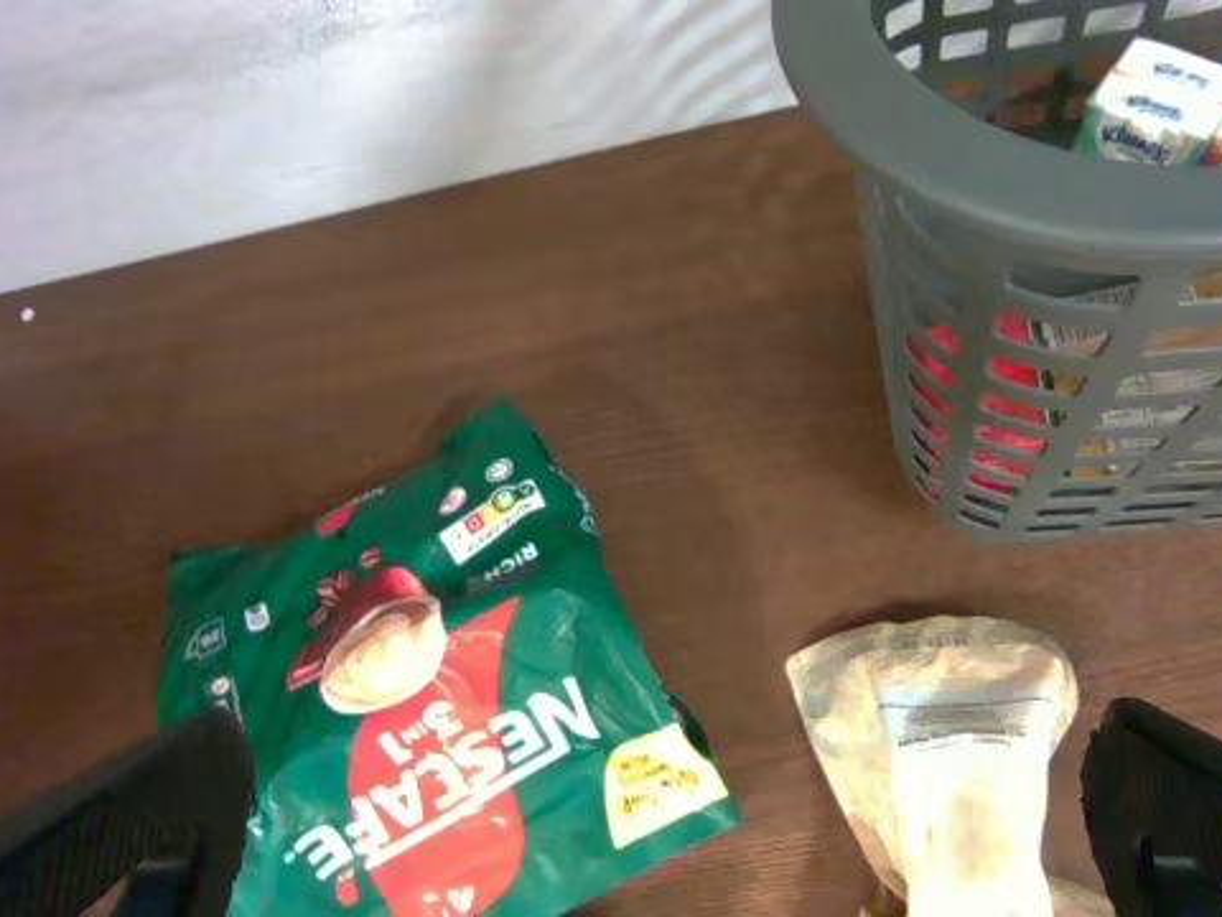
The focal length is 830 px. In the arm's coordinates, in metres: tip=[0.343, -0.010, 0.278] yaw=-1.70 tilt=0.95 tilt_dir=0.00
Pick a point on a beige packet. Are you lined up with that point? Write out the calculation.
Beige packet: at (938, 696)
Where the gripper would land if lowered straight down: (802, 856)
Gap right in the image ≈ 0.058 m
Gap up in the image ≈ 0.056 m
Image right, in the arm's axes = (cos(yaw), sin(yaw)) = (cos(-1.70), sin(-1.70)) = (-0.129, -0.992)
Image up, in the arm's axes = (-sin(yaw), cos(yaw)) = (0.992, -0.129)
Move = gap right * image right + gap up * image up = 0.058 * (-0.129, -0.992) + 0.056 * (0.992, -0.129) = (0.048, -0.065) m
Goal = tip + move = (0.343, -0.010) + (0.048, -0.065) = (0.391, -0.075) m
Distance to move = sqrt(0.048^2 + (-0.065)^2) = 0.081 m
Lined up (within 0.02 m)? 0.081 >= 0.02, so no
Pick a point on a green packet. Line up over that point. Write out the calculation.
Green packet: at (487, 773)
Where the gripper would land if lowered straight down: (802, 856)
Gap right in the image ≈ -0.124 m
Gap up in the image ≈ 0.028 m
Image right, in the arm's axes = (cos(yaw), sin(yaw)) = (cos(-1.70), sin(-1.70)) = (-0.129, -0.992)
Image up, in the arm's axes = (-sin(yaw), cos(yaw)) = (0.992, -0.129)
Move = gap right * image right + gap up * image up = -0.124 * (-0.129, -0.992) + 0.028 * (0.992, -0.129) = (0.044, 0.119) m
Goal = tip + move = (0.343, -0.010) + (0.044, 0.119) = (0.387, 0.109) m
Distance to move = sqrt(0.044^2 + 0.119^2) = 0.127 m
Already lined up (within 0.02 m)? 0.127 >= 0.02, so no
